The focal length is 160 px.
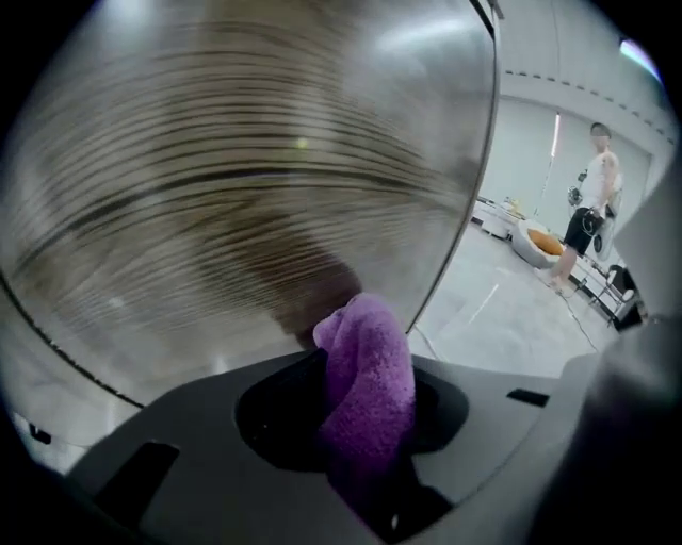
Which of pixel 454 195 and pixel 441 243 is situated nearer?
pixel 454 195

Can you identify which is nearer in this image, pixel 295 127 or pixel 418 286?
pixel 295 127

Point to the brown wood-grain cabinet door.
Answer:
(244,180)

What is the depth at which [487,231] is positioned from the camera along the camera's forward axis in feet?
6.57

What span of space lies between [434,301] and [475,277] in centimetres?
52.5

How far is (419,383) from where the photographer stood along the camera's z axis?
0.06 metres

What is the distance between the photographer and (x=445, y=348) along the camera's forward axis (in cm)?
49.6

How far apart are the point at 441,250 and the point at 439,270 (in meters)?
0.04

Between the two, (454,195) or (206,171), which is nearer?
(206,171)

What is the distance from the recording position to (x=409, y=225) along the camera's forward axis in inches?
4.38

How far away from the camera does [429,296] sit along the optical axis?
0.802ft

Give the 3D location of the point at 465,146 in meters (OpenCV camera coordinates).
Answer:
(0.100, -0.105, 0.094)

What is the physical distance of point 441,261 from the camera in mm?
188

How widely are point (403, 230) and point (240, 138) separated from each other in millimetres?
106

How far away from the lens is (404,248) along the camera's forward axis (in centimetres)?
12.4

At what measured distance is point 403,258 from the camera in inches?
5.16

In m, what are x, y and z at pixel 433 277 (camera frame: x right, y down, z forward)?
(0.119, 0.007, 0.200)

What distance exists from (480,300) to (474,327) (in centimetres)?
23.8
